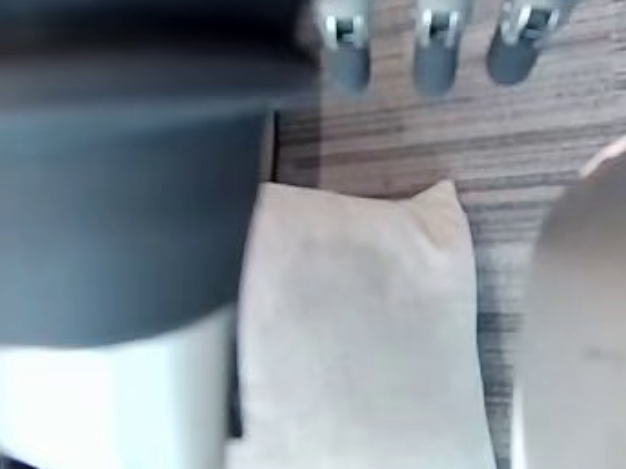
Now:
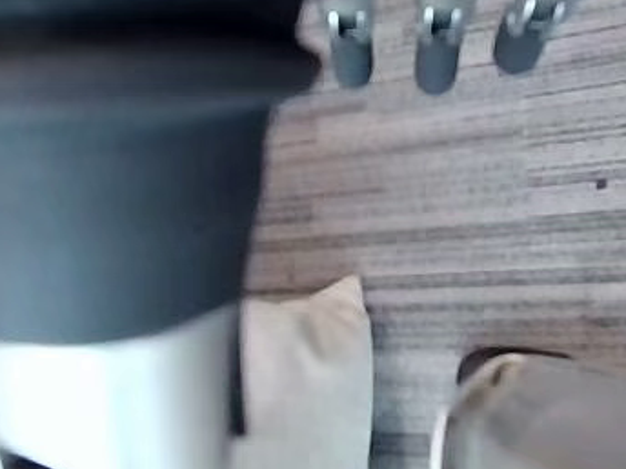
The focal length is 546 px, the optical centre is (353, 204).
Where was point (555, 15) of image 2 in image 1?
on the gripper
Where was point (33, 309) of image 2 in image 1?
on the gripper
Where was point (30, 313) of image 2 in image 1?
on the gripper
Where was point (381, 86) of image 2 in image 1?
out of view
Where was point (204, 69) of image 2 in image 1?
on the gripper
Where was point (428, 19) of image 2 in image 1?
on the gripper
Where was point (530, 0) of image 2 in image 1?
on the gripper
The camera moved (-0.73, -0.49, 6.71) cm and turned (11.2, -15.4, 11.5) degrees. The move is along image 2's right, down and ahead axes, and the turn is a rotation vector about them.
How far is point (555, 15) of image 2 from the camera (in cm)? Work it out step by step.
Match in image 1: it moves with the camera, so can't triangulate
Depth by eye ≈ 15.3 cm
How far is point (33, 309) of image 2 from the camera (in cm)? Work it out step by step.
Match in image 1: it moves with the camera, so can't triangulate
Depth by eye ≈ 8.3 cm
